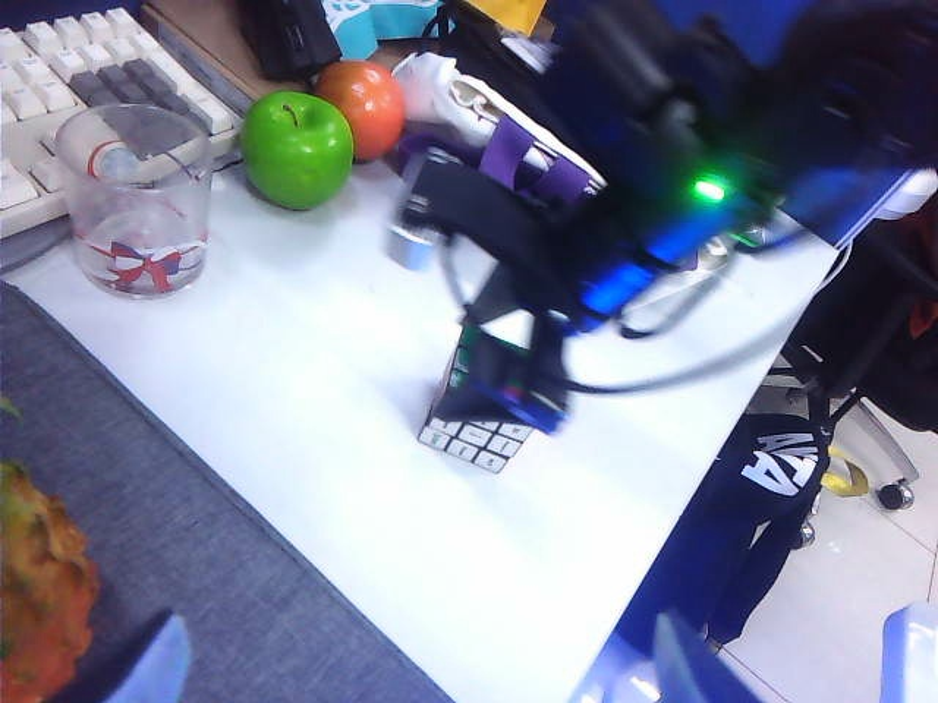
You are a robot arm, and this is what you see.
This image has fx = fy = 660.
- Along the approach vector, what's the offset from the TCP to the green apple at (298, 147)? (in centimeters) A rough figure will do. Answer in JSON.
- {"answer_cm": 41}
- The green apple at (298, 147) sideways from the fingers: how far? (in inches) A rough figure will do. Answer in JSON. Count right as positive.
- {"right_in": -5}
